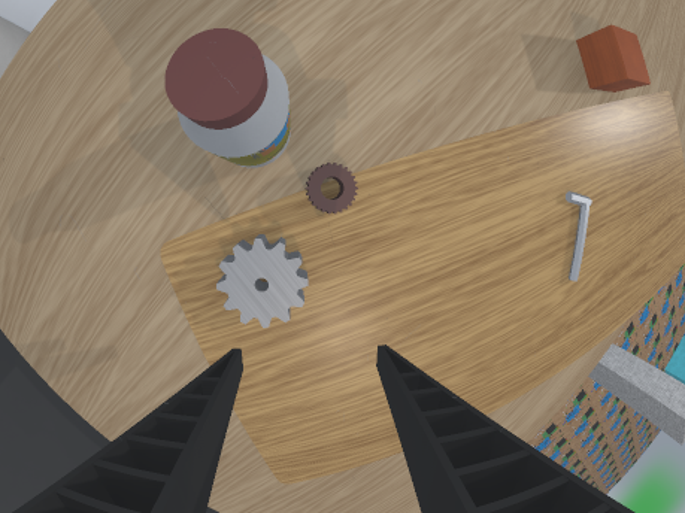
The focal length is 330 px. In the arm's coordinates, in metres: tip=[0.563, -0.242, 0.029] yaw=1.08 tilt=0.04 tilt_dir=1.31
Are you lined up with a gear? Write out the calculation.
Gear: pixel (266, 267)
Going straight down, the gripper lands at: (303, 288)
Gap right in the picture ≈ -0.019 m
Gap up in the picture ≈ 0.018 m
Picture right, in the arm's axes = (cos(yaw), sin(yaw)) = (cos(1.08), sin(1.08)) = (0.471, 0.882)
Picture up, in the arm's axes = (-sin(yaw), cos(yaw)) = (-0.882, 0.471)
Move = gap right · picture right + gap up · picture up = -0.019 · (0.471, 0.882) + 0.018 · (-0.882, 0.471) = (-0.025, -0.008) m
New position = tip + move = (0.563, -0.242) + (-0.025, -0.008) = (0.538, -0.250) m
Length of the move = √((-0.025)² + (-0.008)²) = 0.026 m
Lined up (within 0.02 m)? 0.026 ≥ 0.02, so no
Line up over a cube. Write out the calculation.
Cube: pixel (611, 61)
Going straight down, the gripper lands at: (303, 288)
Gap right in the picture ≈ 0.238 m
Gap up in the picture ≈ 0.167 m
Picture right, in the arm's axes = (cos(yaw), sin(yaw)) = (cos(1.08), sin(1.08)) = (0.471, 0.882)
Picture up, in the arm's axes = (-sin(yaw), cos(yaw)) = (-0.882, 0.471)
Move = gap right · picture right + gap up · picture up = 0.238 · (0.471, 0.882) + 0.167 · (-0.882, 0.471) = (-0.035, 0.289) m
New position = tip + move = (0.563, -0.242) + (-0.035, 0.289) = (0.528, 0.047) m
Length of the move = √((-0.035)² + 0.289²) = 0.291 m
Lined up to begin with (within 0.02 m)? 0.291 ≥ 0.02, so no
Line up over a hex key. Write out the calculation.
Hex key: pixel (579, 233)
Going straight down, the gripper lands at: (303, 288)
Gap right in the picture ≈ 0.214 m
Gap up in the picture ≈ 0.030 m
Picture right, in the arm's axes = (cos(yaw), sin(yaw)) = (cos(1.08), sin(1.08)) = (0.471, 0.882)
Picture up, in the arm's axes = (-sin(yaw), cos(yaw)) = (-0.882, 0.471)
Move = gap right · picture right + gap up · picture up = 0.214 · (0.471, 0.882) + 0.030 · (-0.882, 0.471) = (0.074, 0.203) m
New position = tip + move = (0.563, -0.242) + (0.074, 0.203) = (0.637, -0.039) m
Length of the move = √(0.074² + 0.203²) = 0.216 m
Lined up to begin with (within 0.02 m)? 0.216 ≥ 0.02, so no
